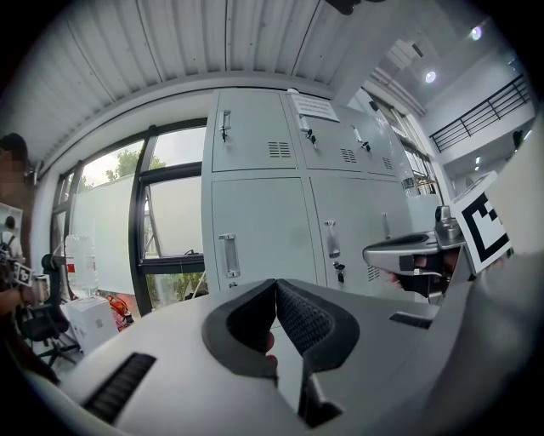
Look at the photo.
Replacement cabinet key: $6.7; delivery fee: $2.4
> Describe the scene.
A wide fisheye view shows a bright indoor space with tall pale grey metal cabinets in the middle and dark-framed windows to the left. A dark gripper is in the foreground, and a person is partly visible at the left edge near an office chair. The ceiling is white and ribbed, and a railing can be seen at the upper right.
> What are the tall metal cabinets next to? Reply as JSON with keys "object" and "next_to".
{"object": "metal cabinets", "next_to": "window"}
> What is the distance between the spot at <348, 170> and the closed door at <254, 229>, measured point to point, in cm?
39.9
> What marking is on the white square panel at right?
A bold black, blocky marker pattern
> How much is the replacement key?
$6.7
